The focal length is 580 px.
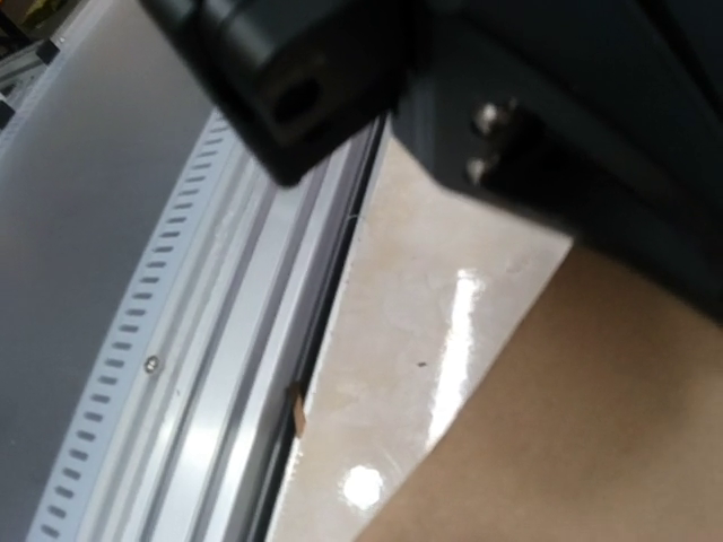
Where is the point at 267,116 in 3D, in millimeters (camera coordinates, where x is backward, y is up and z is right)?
(-73, 20, -12)

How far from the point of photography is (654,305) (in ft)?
0.316

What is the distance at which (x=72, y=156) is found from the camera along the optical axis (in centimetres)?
48.1

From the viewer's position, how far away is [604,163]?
76 millimetres

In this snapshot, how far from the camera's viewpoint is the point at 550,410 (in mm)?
97

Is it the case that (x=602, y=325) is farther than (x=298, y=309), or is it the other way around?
(x=298, y=309)

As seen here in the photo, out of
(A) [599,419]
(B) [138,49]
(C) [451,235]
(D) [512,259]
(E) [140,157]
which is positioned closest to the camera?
(A) [599,419]

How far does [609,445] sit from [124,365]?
27.7 centimetres

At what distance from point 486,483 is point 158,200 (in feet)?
1.087

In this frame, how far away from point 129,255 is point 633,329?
1.077ft

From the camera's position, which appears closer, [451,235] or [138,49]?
[451,235]

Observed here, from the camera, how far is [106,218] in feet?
1.298

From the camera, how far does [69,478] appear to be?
0.921 feet

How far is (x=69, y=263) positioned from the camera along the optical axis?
38.7 cm

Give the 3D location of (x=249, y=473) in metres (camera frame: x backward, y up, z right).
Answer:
(-0.243, -0.089, -0.047)

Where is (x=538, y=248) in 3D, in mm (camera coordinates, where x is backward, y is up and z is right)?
(-237, 10, 77)

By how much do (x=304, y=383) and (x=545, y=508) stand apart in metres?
0.181

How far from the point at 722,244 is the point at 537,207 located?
0.120ft

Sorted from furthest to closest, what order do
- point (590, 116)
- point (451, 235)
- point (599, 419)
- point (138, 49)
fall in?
point (138, 49) > point (451, 235) > point (599, 419) > point (590, 116)

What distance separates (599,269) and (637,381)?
0.89 inches

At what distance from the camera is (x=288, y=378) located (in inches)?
10.45

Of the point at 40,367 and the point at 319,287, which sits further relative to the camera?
the point at 40,367

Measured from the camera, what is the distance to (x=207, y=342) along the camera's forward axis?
29.1 centimetres
